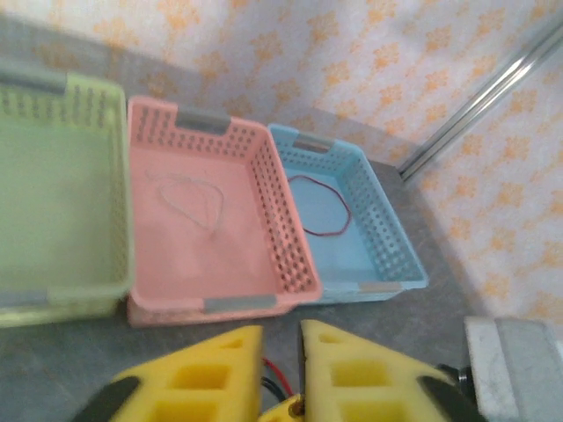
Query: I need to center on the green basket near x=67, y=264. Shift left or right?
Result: Should be left.
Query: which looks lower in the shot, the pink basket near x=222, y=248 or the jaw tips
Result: In the shot, the jaw tips appear lower than the pink basket near x=222, y=248.
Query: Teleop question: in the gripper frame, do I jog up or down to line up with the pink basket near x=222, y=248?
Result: You'd move down.
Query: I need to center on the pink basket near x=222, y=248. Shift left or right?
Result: Should be left.
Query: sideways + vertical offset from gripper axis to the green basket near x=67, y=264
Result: Go 22.9 centimetres left and 13.8 centimetres down.
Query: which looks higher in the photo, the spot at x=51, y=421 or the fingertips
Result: In the photo, the fingertips appear higher than the spot at x=51, y=421.
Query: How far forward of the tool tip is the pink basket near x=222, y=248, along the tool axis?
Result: 33.3 centimetres in the pointing direction.
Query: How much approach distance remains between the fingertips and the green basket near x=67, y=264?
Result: The green basket near x=67, y=264: 23.3 centimetres.
